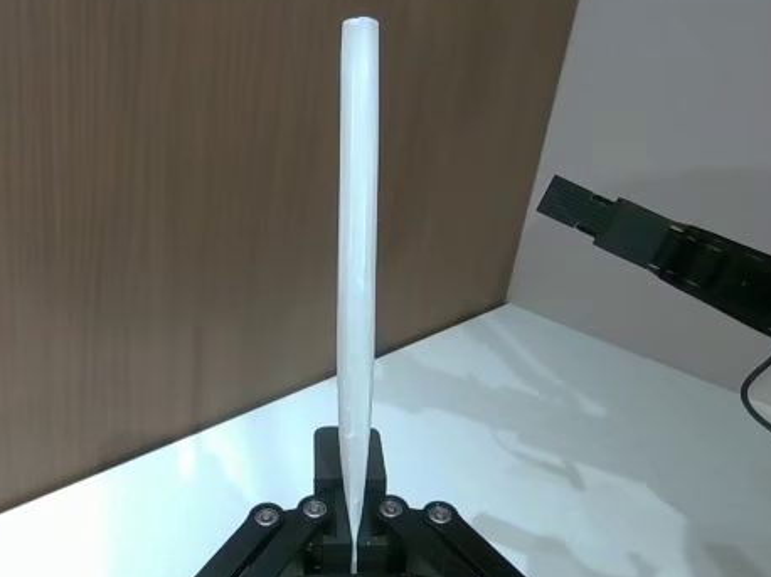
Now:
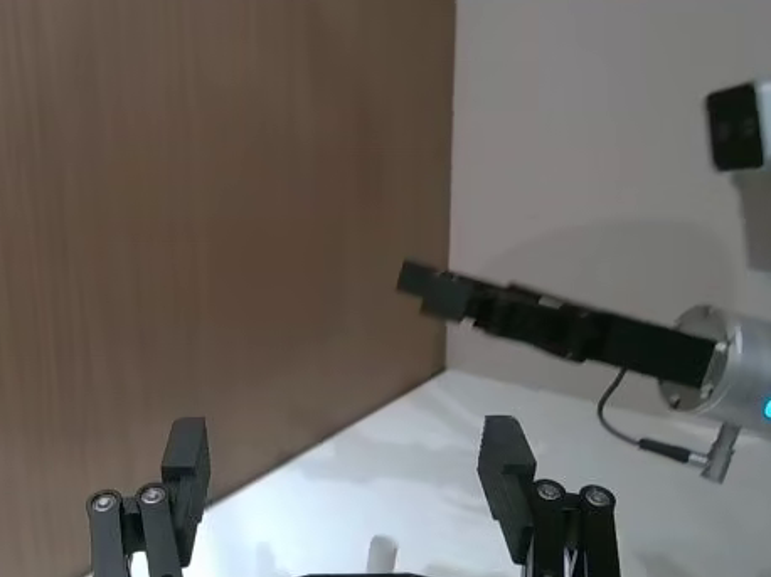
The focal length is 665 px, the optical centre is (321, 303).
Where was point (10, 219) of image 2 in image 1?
[81, 55]
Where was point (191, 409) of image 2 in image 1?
[246, 306]
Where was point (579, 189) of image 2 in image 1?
[707, 129]
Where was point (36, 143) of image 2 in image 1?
out of view
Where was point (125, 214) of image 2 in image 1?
[210, 72]
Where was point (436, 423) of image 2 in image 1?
[494, 359]
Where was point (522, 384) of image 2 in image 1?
[587, 333]
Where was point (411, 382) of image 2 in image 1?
[470, 311]
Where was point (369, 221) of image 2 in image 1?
[465, 128]
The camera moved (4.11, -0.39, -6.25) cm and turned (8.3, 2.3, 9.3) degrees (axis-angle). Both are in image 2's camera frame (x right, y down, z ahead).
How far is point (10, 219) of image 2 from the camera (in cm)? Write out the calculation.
Match in image 1: (81, 55)
Lens distortion: small
With the camera's turn undone = (81, 55) rotated by (-8.3, -2.3, -9.3) degrees = (32, 199)
Parallax in x = 32 − 10 = 22 px
Pixels from centre = 32 − 321 = -289 px
Depth = (focal length × move right − pixels from centre × move ahead) ÷ parallax = (665 × 4.11 − (-289) × (-6.25)) ÷ 22 = (2733.15 − 1806.25) ÷ 22 = 926.9 ÷ 22 = 42.1 cm
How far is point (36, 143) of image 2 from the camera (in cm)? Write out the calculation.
Match in image 1: out of view, so can't triangulate
Depth by eye ≈ 43.0 cm
